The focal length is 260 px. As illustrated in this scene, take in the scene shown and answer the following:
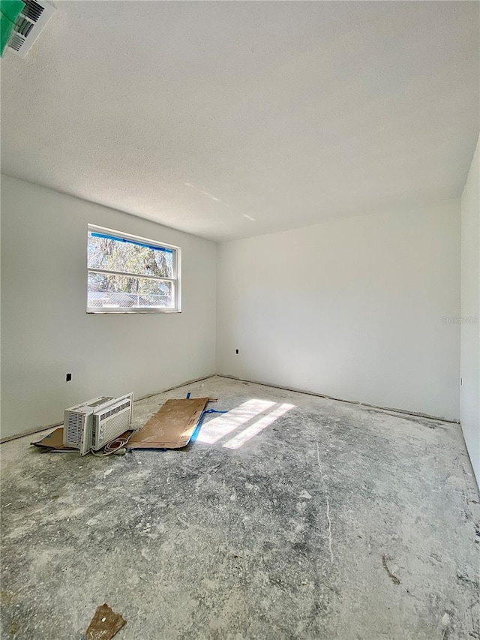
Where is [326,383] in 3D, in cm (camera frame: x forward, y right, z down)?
(393, 132, 97)

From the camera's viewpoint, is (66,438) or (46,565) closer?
(46,565)

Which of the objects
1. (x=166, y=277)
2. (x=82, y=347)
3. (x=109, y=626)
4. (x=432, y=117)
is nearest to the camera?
(x=109, y=626)

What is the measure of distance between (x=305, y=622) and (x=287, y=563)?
0.25 meters

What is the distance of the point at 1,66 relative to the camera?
1.34 m

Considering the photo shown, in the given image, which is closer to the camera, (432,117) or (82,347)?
(432,117)

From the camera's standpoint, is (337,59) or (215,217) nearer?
(337,59)

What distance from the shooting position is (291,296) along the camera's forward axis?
13.9 feet

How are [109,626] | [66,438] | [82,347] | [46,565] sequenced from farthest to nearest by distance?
[82,347], [66,438], [46,565], [109,626]

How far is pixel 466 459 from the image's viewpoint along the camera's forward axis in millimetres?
2275

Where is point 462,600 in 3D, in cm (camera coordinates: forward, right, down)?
(116, 100, 126)

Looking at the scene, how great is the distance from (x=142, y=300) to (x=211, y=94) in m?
2.90

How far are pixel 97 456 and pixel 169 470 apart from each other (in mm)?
717

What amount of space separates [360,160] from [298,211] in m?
1.23

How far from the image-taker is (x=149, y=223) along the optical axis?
3824mm

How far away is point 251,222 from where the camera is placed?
3.85 m

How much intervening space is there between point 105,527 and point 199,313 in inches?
139

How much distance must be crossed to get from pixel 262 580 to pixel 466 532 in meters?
1.26

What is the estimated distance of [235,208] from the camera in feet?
10.9

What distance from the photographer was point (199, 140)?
1955 millimetres

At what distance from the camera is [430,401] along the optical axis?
3176mm

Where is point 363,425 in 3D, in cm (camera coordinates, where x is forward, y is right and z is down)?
(296, 141, 120)

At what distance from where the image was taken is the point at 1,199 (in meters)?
2.50
